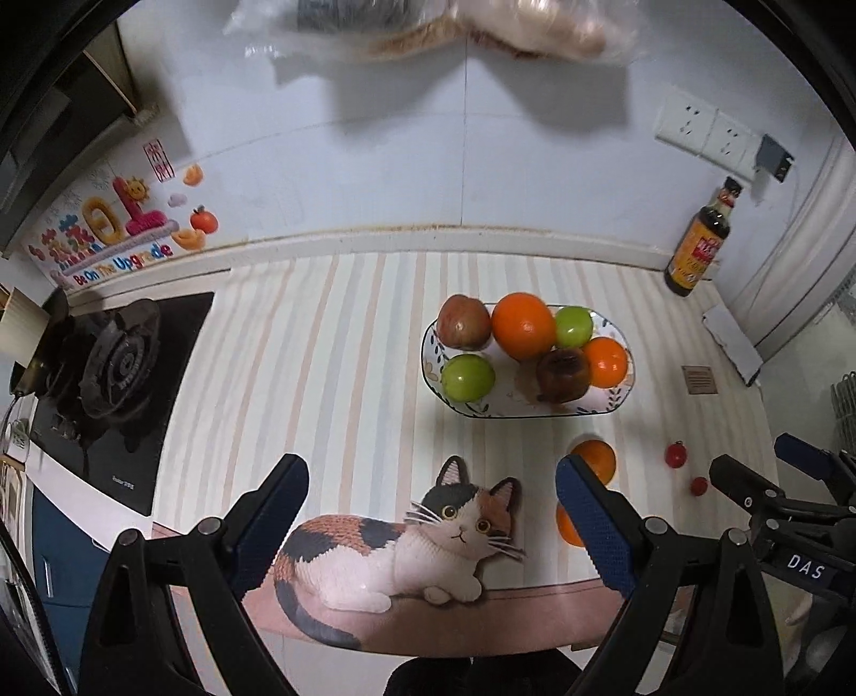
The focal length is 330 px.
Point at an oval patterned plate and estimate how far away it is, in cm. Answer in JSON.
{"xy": [515, 390], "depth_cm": 37.7}
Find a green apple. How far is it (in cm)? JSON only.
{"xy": [468, 378], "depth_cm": 33.6}
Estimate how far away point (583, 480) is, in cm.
9.0
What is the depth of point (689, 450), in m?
0.331
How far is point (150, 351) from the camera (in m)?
0.404
